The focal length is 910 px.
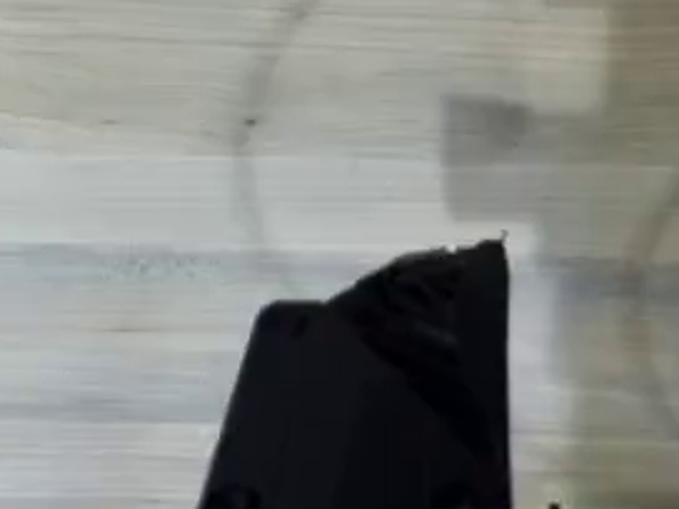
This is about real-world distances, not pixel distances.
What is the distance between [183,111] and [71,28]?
2.50 inches

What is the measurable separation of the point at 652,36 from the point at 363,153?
145 millimetres

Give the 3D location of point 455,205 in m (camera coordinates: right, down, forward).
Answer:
(0.055, -0.023, 0.430)

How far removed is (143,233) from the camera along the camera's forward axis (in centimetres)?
46.9

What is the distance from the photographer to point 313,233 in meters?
0.449

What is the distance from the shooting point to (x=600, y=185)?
412 millimetres

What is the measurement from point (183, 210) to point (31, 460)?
16.0 centimetres

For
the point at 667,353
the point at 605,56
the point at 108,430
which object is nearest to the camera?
the point at 605,56

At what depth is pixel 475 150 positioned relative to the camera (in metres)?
0.421

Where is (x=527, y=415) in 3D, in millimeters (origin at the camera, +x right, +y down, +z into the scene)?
(94, 80, 449)

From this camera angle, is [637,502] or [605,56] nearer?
[605,56]

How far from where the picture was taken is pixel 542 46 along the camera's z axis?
402mm

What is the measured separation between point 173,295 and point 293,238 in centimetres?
6.8

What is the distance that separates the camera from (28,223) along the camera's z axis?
0.481 m

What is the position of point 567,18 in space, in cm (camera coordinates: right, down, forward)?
(10.2, -10.7, 39.6)

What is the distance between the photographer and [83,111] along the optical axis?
1.508ft

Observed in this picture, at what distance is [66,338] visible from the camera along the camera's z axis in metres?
0.493

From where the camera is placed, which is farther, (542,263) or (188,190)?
(188,190)

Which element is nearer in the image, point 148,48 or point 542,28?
point 542,28

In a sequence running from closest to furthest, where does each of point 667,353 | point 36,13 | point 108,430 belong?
point 667,353
point 36,13
point 108,430

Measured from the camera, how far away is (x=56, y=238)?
480 millimetres

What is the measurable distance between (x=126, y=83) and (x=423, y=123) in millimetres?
142

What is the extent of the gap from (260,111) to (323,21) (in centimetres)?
5.2
